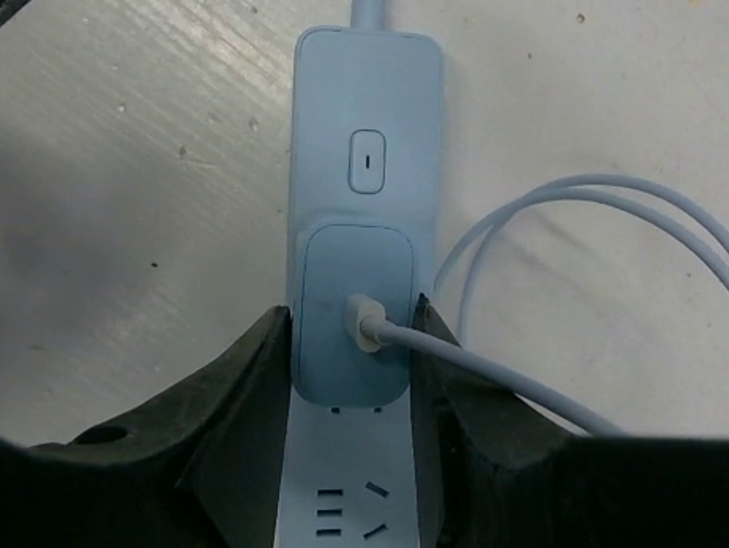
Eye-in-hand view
**How far back from the lens is the spot at (97, 131)?**
0.191m

**What's the camera depth reading for the spot at (661, 95)?**
0.216m

**Distance of the spot at (109, 18) relative to the spot at (97, 131)?**
0.035m

**Could you estimate how far the spot at (7, 169) is from the camera?**
0.188m

**Straight-line distance, the spot at (175, 311) to the spot at (120, 304)?**
0.017m

**Where along the depth axis is the spot at (120, 304), counting from the camera?**
0.199m

